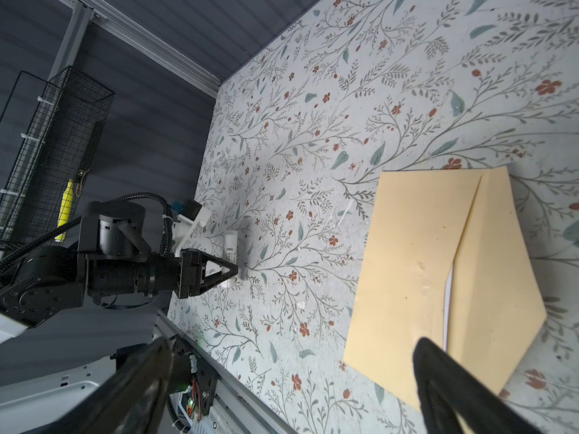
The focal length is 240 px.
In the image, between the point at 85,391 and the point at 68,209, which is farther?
the point at 68,209

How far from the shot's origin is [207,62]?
0.797 metres

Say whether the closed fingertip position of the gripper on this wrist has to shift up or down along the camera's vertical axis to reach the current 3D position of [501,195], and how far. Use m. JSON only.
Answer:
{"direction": "up", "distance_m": 0.067}

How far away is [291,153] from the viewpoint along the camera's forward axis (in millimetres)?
455

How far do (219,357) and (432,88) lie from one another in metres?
0.536

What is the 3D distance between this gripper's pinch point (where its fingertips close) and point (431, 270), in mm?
202

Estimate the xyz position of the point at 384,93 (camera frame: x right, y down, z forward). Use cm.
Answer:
(13.1, -16.1, 33.2)

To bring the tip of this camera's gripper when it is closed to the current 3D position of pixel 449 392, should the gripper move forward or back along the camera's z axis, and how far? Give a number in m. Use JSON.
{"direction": "back", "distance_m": 0.022}

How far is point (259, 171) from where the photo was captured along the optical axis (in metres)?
0.524

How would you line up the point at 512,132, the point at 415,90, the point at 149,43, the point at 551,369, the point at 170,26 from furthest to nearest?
the point at 149,43
the point at 170,26
the point at 415,90
the point at 512,132
the point at 551,369

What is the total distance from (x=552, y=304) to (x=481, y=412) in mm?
191

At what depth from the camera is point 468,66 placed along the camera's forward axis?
0.259 meters

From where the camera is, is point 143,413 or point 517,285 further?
point 517,285

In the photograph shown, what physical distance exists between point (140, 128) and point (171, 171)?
0.470 ft

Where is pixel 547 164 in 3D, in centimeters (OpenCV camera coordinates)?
(21.4, -4.1, 19.8)

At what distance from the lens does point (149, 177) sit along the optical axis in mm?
754

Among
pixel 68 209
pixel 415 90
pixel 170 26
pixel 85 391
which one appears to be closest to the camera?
pixel 415 90

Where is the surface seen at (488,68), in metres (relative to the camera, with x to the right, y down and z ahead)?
(0.205, -0.143, 0.244)

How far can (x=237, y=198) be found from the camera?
1.856ft

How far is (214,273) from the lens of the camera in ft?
1.408

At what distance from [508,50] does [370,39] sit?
0.643ft

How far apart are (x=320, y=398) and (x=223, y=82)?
2.796 ft

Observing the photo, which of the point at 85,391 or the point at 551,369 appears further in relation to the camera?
the point at 85,391

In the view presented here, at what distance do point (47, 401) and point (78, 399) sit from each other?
0.118 feet

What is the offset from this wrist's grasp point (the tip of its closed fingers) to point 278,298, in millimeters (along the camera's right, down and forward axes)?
(-18, 74, 299)

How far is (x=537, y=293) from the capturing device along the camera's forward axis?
6.66 inches

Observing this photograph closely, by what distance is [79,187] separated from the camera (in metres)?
0.529
